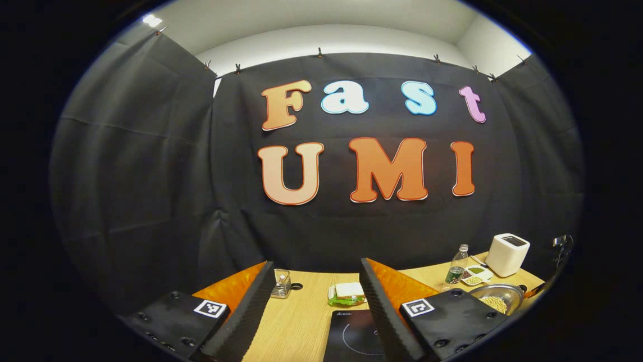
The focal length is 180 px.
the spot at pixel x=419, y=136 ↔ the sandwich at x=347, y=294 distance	0.807 m
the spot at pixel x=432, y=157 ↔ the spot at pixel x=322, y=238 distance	0.684 m
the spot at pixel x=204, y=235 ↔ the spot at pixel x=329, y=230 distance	0.597 m
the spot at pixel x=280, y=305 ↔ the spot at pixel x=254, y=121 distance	0.966 m
